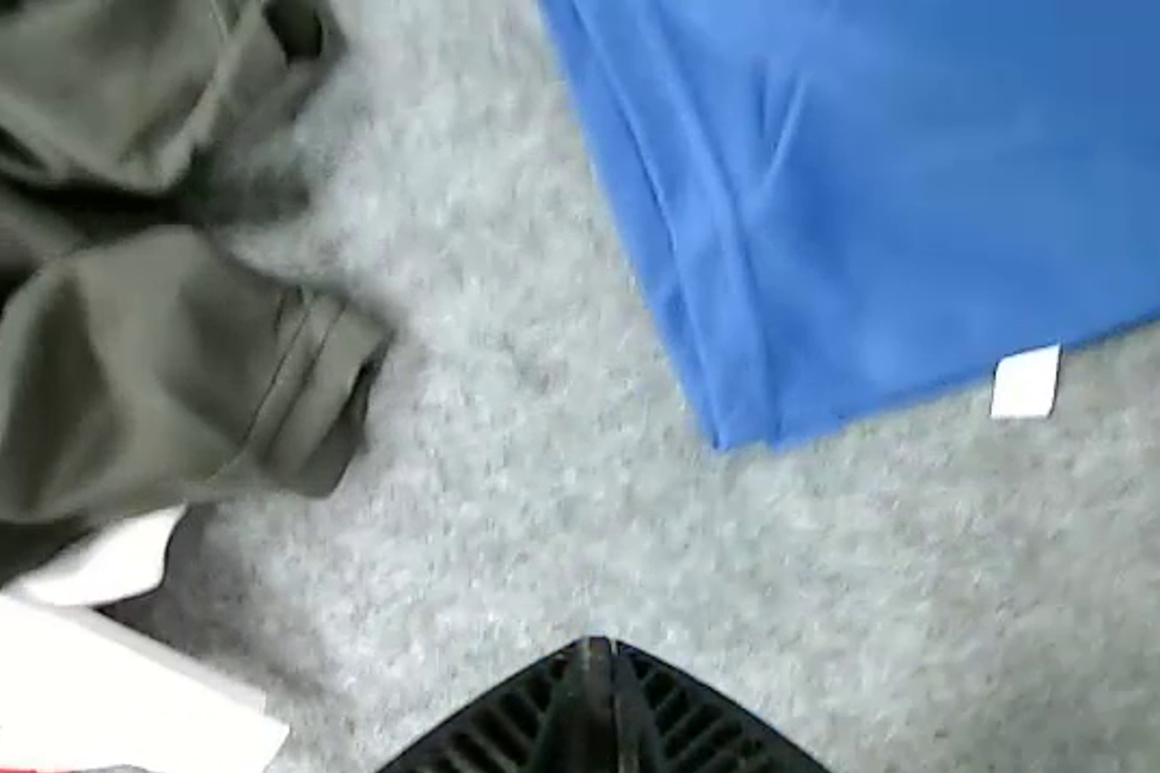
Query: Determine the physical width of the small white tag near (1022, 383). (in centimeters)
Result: Just about 1.5 cm.
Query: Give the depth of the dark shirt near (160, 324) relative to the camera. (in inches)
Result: About 8.2 in.
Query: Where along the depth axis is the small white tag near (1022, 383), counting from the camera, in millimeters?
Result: 237 mm or so.
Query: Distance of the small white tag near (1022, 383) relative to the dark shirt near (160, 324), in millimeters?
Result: Best guess: 196 mm.
